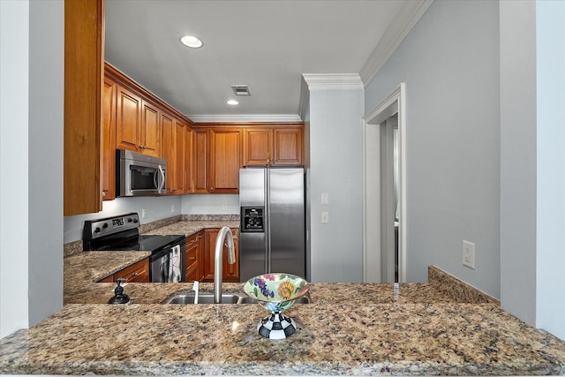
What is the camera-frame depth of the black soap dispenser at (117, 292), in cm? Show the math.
Opposite edges: (119, 278), (119, 304)
True size parallel to the image plane ≈ 10.8 cm
Apparent size = 304 − 278 = 26 px
Focal length ≈ 280 px
Depth = focal length × true size ÷ apparent size = 280 × 10.8 ÷ 26 = 116.3 cm
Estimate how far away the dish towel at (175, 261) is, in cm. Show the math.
Opposite edges: (175, 245), (175, 282)
True size parallel to the image plane ≈ 36.7 cm
Apparent size = 282 − 245 = 37 px
Depth = focal length × true size ÷ apparent size = 280 × 36.7 ÷ 37 = 277.7 cm
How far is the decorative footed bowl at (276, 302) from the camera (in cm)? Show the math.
Opposite edges: (243, 287), (309, 287)
True size parallel to the image plane ≈ 17.1 cm
Apparent size = 309 − 243 = 66 px
Depth = focal length × true size ÷ apparent size = 280 × 17.1 ÷ 66 = 72.5 cm
